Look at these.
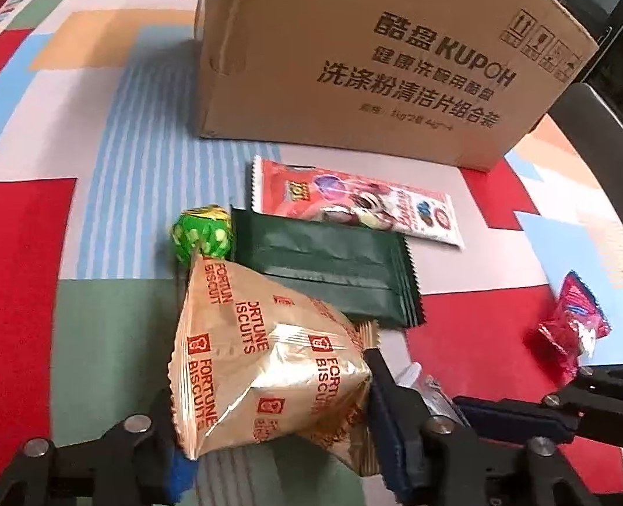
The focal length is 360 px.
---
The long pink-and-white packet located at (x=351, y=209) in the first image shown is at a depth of 18 cm.
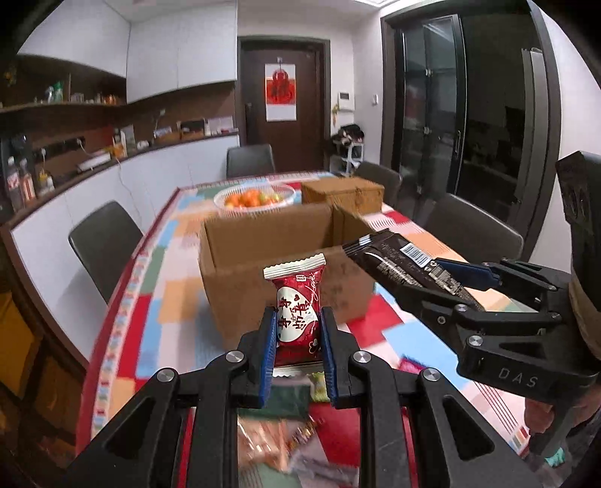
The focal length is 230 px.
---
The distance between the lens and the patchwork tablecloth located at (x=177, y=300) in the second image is 40 cm.
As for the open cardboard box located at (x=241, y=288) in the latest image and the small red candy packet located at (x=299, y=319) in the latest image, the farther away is the open cardboard box.
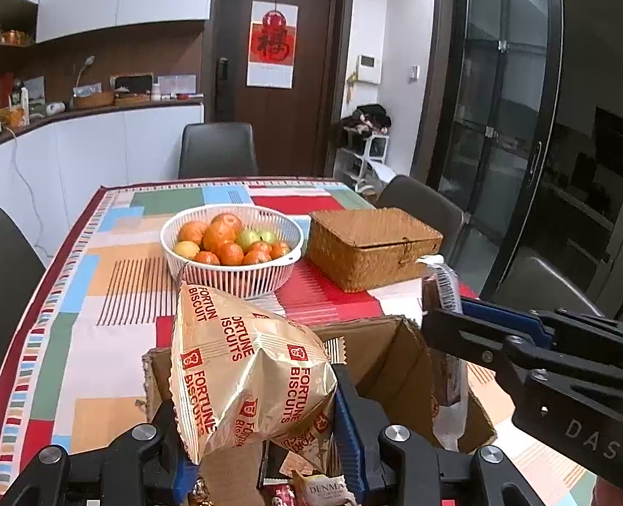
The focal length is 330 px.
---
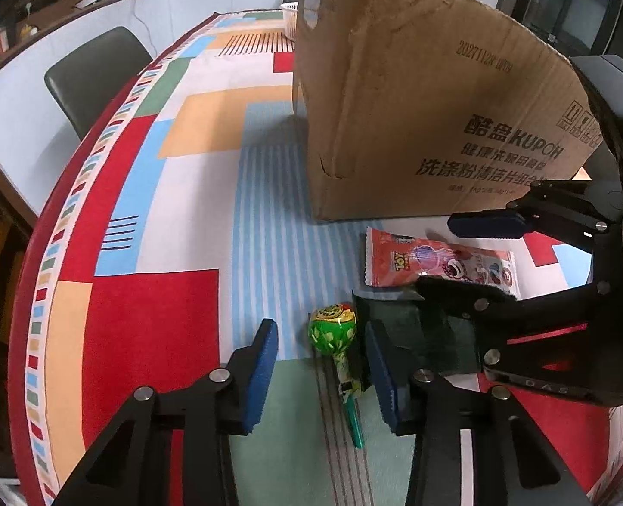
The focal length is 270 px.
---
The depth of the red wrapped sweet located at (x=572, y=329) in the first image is 17 cm.
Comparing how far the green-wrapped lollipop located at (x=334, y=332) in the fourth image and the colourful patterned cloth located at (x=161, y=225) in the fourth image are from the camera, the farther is the colourful patterned cloth.
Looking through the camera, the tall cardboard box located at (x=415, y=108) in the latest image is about 10 cm away.
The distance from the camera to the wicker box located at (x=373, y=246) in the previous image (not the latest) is 56 cm.
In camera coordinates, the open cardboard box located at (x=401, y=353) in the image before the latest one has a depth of 30 cm.
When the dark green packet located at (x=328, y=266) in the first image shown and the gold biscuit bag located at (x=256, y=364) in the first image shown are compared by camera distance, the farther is the dark green packet.
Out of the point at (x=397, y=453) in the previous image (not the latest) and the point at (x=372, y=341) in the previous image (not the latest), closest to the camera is the point at (x=397, y=453) in the previous image (not the latest).
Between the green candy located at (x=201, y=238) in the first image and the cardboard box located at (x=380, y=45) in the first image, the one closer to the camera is the green candy.
